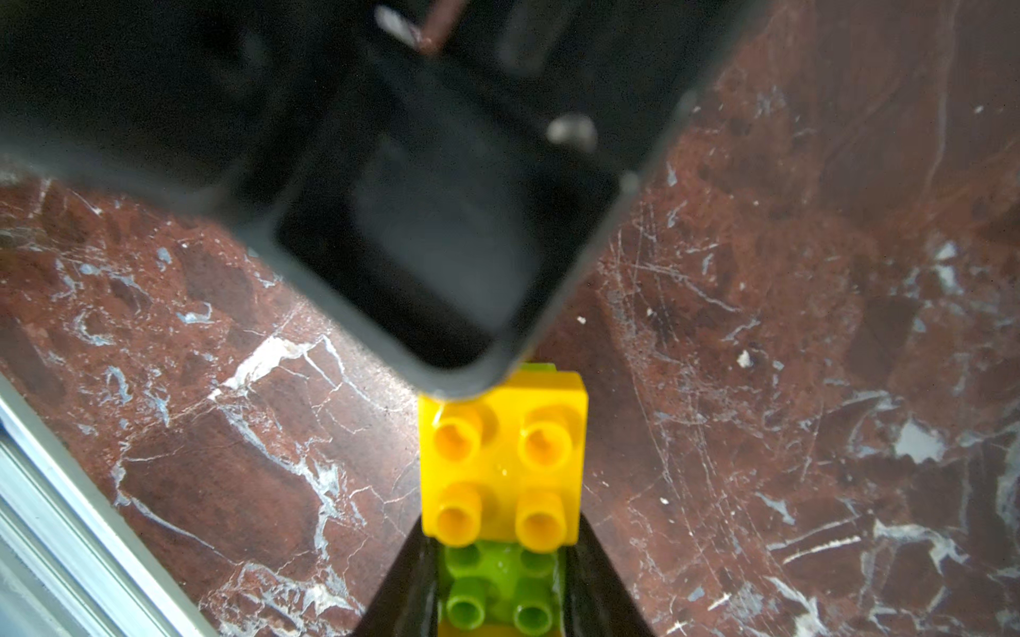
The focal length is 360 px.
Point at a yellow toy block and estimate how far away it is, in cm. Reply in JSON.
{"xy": [501, 443], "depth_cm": 7.5}
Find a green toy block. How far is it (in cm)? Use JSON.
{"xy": [501, 585], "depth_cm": 8.2}
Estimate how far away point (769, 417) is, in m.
0.144
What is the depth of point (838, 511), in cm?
15.1
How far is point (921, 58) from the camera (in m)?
0.114
